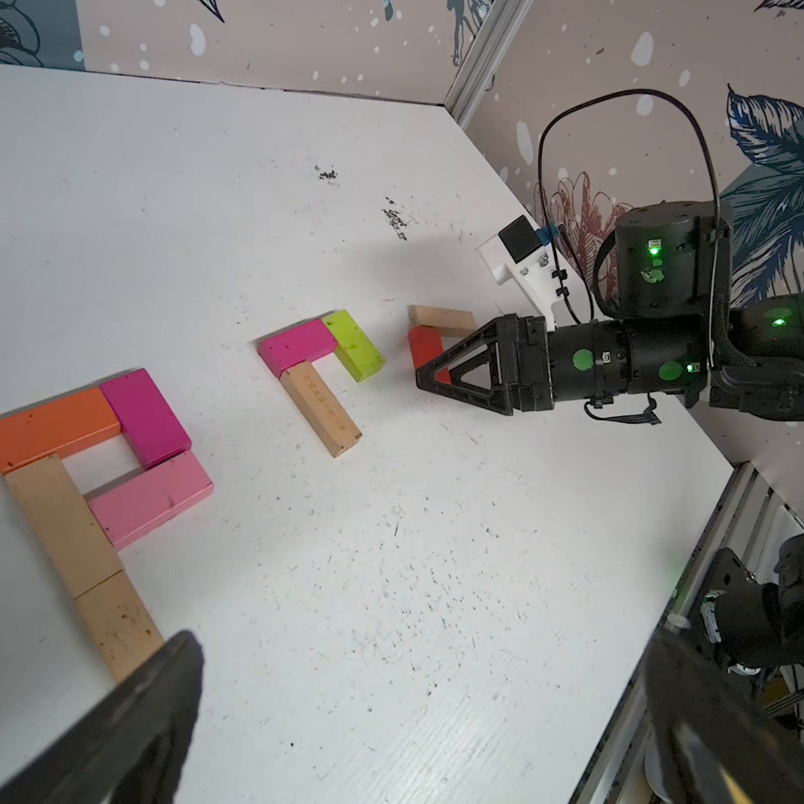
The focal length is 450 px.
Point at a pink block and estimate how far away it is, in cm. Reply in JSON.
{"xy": [153, 497], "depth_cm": 26.8}
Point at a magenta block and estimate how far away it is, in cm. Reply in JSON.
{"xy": [145, 417], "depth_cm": 28.8}
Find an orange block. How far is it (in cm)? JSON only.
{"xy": [51, 428], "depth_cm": 26.1}
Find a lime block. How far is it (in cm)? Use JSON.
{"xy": [353, 344], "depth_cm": 40.0}
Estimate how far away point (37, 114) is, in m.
0.38
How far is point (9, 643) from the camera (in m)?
0.22
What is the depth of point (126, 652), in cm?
22.9
